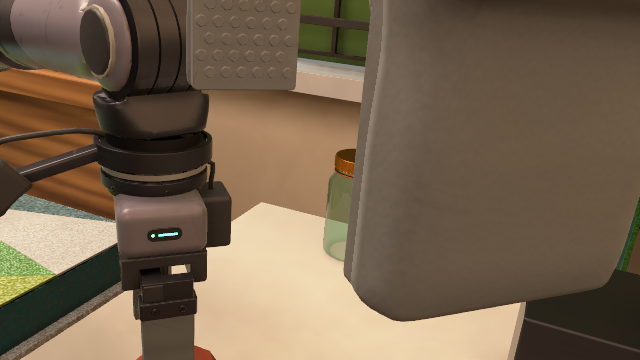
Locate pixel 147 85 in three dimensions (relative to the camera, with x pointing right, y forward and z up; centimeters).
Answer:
(-9.3, 29.4, 5.1)

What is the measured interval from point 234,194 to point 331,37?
71.5 centimetres

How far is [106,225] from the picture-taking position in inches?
48.39

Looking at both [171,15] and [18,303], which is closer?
[171,15]

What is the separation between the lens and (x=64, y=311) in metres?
1.060

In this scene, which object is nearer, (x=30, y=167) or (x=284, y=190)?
(x=30, y=167)

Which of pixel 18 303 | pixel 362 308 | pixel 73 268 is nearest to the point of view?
pixel 362 308

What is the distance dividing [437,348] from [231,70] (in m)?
0.461

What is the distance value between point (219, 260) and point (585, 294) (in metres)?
0.411

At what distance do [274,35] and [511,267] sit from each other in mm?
107

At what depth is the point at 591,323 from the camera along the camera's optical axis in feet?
1.220

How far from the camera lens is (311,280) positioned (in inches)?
25.08

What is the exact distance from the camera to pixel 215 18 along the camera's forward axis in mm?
134

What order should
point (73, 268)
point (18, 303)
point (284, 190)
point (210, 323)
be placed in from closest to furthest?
1. point (210, 323)
2. point (18, 303)
3. point (73, 268)
4. point (284, 190)

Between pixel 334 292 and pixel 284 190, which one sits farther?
pixel 284 190

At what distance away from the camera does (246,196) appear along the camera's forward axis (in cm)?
211.7

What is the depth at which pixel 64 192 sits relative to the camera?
4.515 ft

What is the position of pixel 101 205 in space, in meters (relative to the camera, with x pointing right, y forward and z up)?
(-0.537, 1.336, -0.063)

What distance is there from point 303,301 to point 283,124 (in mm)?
1410

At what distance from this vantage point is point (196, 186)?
1.082 ft

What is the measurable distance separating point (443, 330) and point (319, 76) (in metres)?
1.303

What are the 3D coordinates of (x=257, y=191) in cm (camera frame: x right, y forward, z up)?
(-24.0, 208.9, -4.4)

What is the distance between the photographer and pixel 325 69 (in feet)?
6.135
